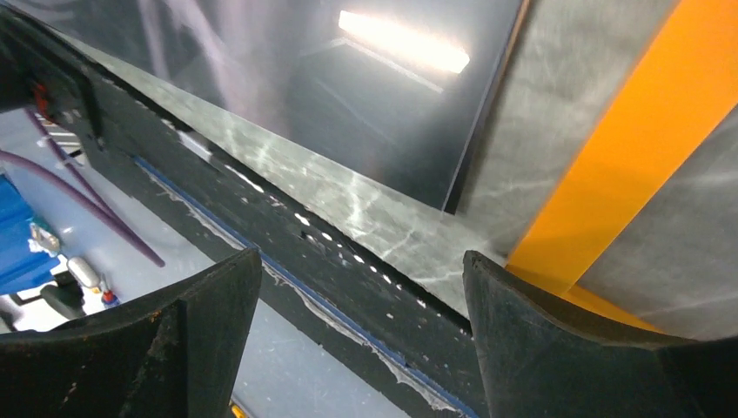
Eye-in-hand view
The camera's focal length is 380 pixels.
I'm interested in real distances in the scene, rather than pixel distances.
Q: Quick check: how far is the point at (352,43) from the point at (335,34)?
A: My estimate is 0.8 cm.
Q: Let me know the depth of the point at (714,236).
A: Roughly 10.9 cm.
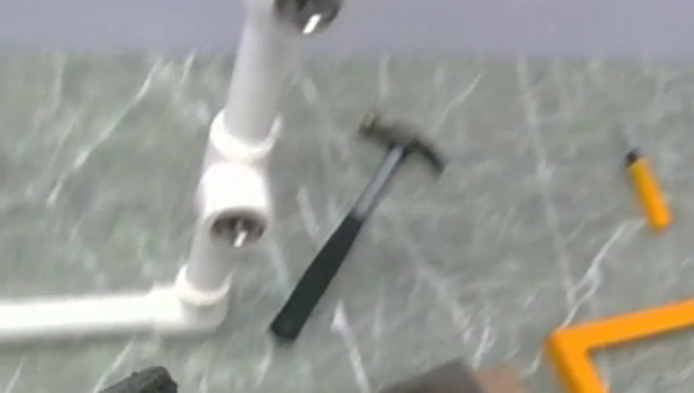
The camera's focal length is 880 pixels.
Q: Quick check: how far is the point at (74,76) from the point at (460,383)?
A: My estimate is 39.1 cm.
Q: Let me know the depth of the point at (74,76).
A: Roughly 74.2 cm.
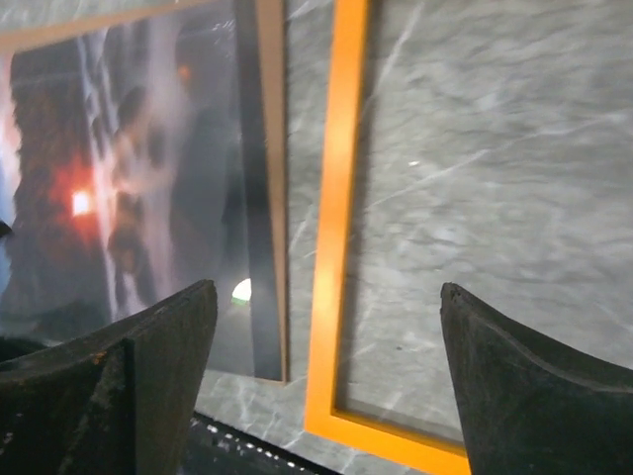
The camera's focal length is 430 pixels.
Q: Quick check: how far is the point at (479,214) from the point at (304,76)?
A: My estimate is 15.6 cm.
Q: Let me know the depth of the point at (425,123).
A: Roughly 27.4 cm.
